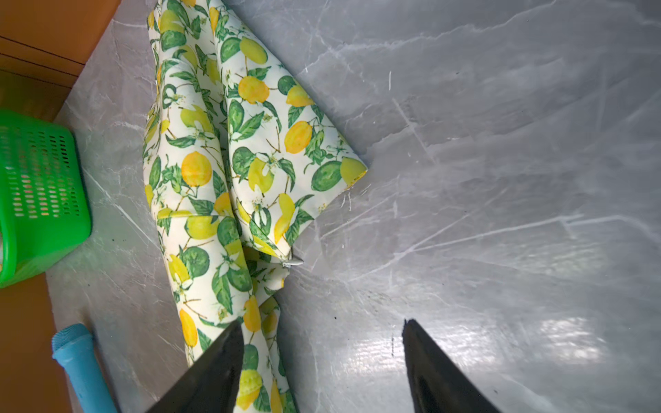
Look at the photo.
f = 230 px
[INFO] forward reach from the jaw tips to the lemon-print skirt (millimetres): 105
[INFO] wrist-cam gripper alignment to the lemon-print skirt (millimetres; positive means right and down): [-57, -36]
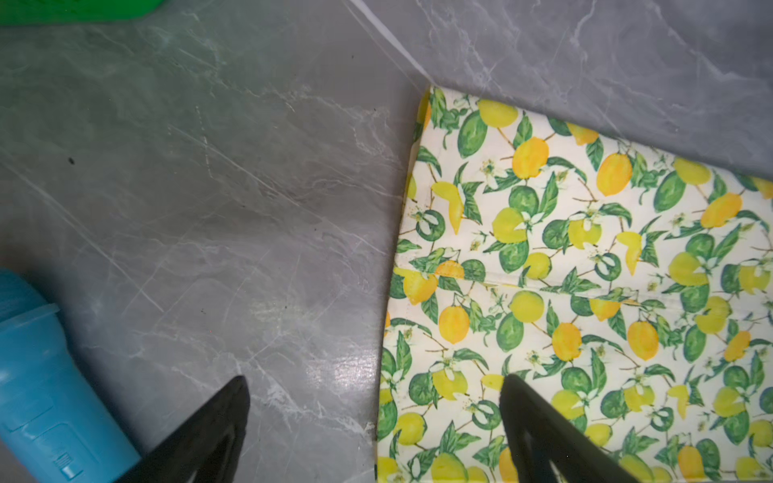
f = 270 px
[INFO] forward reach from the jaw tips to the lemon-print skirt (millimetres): 100
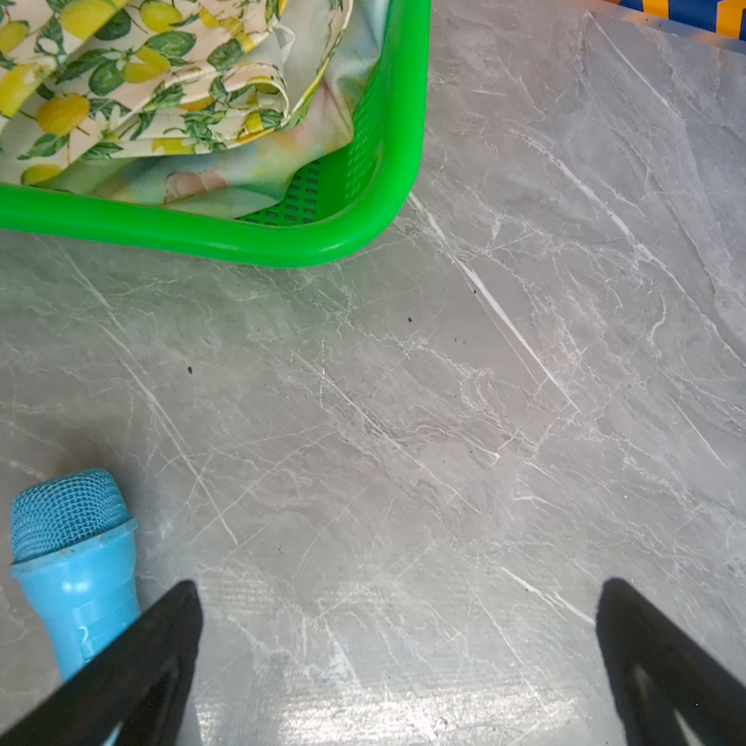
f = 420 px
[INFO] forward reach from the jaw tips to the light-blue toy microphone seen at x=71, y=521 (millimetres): 77
